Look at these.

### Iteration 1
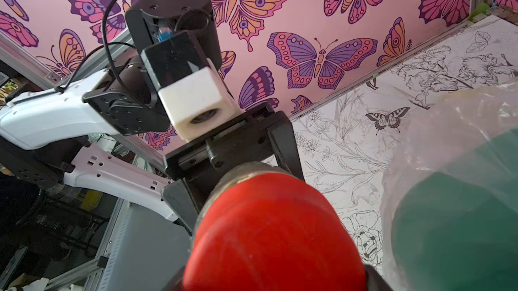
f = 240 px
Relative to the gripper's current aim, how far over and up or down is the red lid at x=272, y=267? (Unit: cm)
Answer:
left by 0.1, then up by 2.1

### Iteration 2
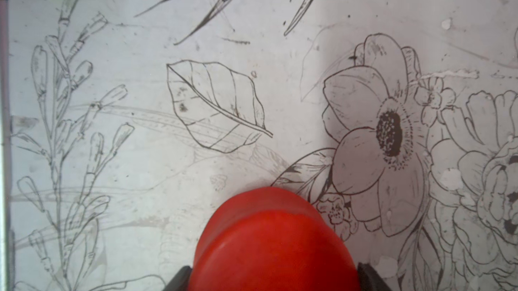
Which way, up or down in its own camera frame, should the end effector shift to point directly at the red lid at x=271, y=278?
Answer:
up

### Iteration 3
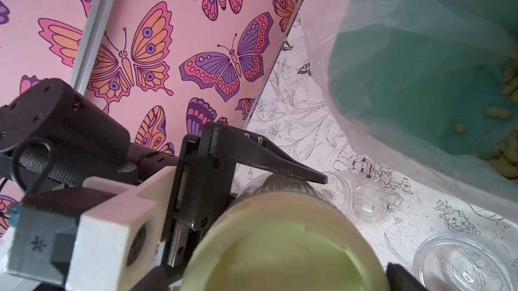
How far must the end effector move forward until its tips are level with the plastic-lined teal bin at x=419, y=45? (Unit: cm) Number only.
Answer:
16.3
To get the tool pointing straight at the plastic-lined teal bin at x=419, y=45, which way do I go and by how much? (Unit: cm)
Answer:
right by 12.6, then up by 6.6
